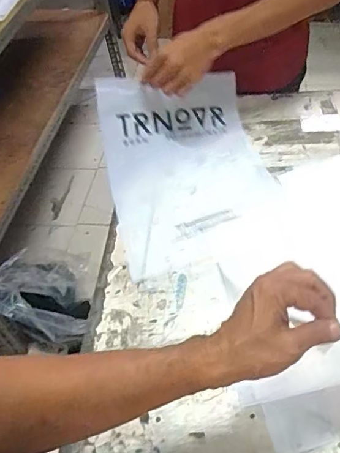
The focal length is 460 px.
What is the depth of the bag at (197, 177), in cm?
71.7
